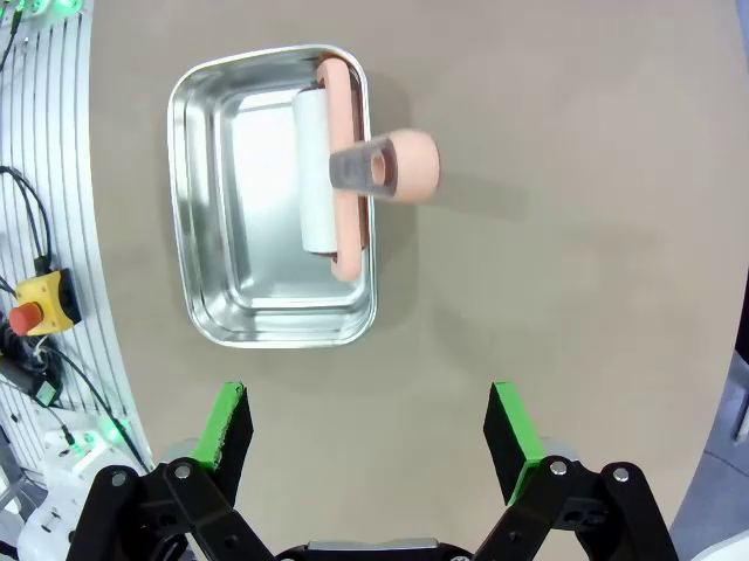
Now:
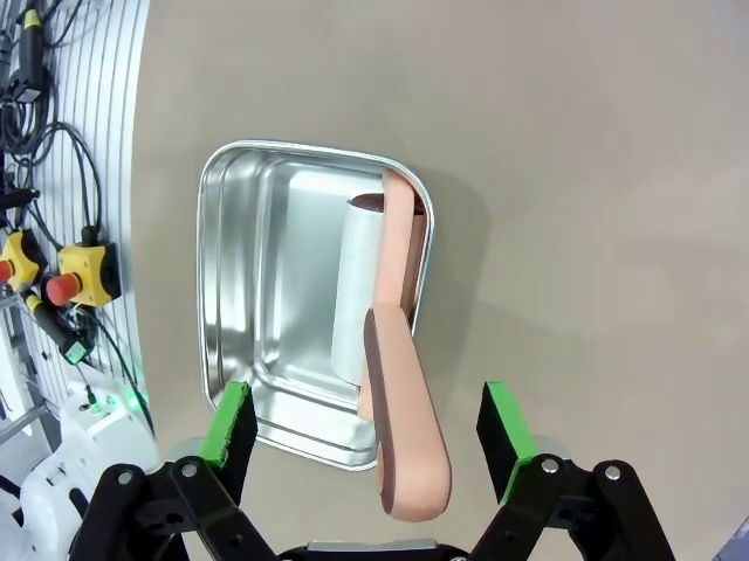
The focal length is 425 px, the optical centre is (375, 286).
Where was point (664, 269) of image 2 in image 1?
[561, 108]
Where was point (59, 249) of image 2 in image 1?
[12, 294]
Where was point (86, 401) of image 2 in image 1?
[64, 446]
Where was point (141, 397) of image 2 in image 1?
[119, 424]
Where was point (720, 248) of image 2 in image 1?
[603, 84]
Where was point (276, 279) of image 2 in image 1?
[239, 203]
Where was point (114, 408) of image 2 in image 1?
[93, 445]
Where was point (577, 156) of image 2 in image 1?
[464, 38]
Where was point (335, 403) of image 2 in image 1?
[316, 305]
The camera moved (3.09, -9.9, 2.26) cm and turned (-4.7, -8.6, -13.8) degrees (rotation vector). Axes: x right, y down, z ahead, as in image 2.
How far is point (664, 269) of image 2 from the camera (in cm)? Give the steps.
Match in image 1: (561, 108)
Lens distortion: too large to triangulate
Depth by eye ≈ 21.2 cm
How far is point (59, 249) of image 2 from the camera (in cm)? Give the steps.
Match in image 1: (12, 294)
Lens distortion: too large to triangulate
Depth by eye ≈ 54.2 cm
